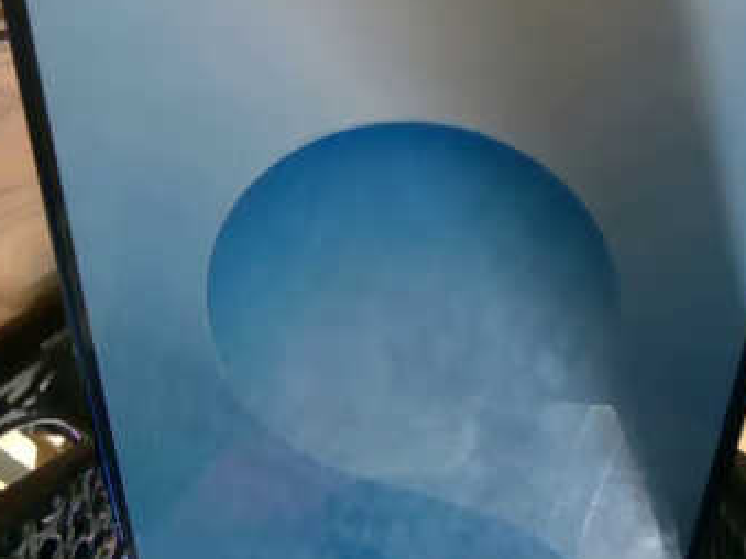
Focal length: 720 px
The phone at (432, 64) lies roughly 0.06 m from the fingertips.
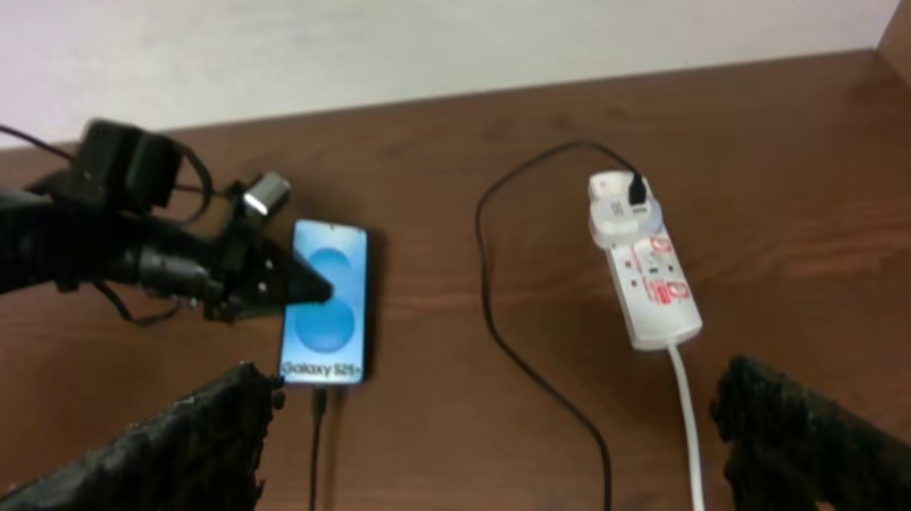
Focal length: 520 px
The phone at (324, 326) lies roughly 0.41 m from the fingertips.
